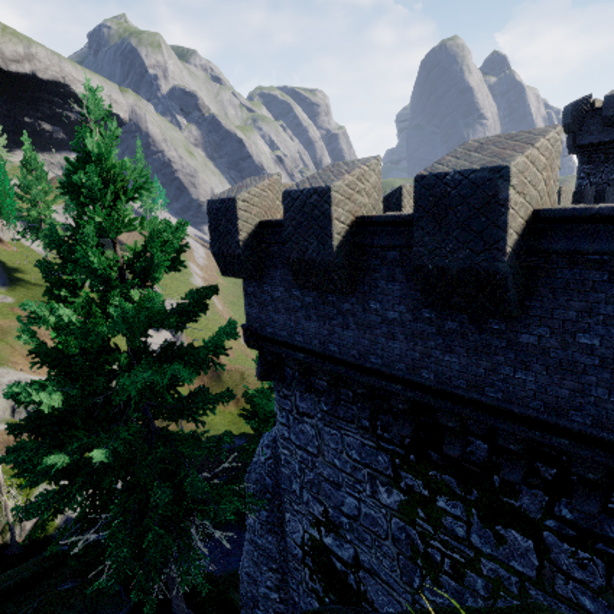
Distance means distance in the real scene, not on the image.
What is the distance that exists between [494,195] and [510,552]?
5.45 metres

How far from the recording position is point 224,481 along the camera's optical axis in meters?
32.4

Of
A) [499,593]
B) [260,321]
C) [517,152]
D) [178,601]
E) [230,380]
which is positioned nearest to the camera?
[517,152]

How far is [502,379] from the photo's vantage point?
20.2 feet

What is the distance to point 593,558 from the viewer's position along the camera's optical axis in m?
6.01

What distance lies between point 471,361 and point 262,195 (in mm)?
5892

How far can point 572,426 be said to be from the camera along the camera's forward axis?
5.44m

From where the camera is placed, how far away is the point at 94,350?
9536 millimetres

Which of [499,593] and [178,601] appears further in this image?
[178,601]

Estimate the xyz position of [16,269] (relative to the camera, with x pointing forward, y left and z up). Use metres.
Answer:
(56.44, 34.96, 4.42)

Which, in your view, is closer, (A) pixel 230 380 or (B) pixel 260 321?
(B) pixel 260 321

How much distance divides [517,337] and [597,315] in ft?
3.21

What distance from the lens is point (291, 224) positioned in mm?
8418

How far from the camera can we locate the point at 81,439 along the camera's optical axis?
29.4 feet

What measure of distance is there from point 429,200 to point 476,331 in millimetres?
1907

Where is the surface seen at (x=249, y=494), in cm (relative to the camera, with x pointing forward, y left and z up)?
(1251, 158, -518)

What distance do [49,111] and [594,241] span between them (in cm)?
9348

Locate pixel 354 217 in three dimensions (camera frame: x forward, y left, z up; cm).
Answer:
(787, -81, 150)

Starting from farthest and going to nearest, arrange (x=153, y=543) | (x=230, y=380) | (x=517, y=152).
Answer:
(x=230, y=380) → (x=153, y=543) → (x=517, y=152)

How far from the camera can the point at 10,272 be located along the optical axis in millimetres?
55323

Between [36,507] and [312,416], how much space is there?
627 cm

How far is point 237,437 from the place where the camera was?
39030 mm

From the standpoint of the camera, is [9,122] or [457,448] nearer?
[457,448]
